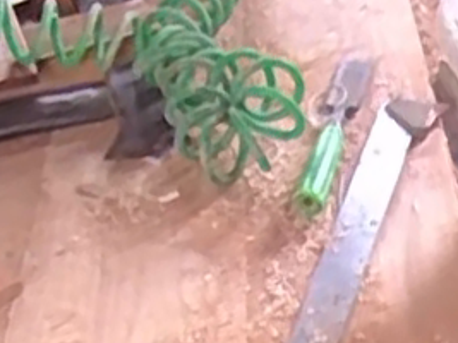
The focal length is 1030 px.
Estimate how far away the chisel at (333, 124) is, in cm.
89.6
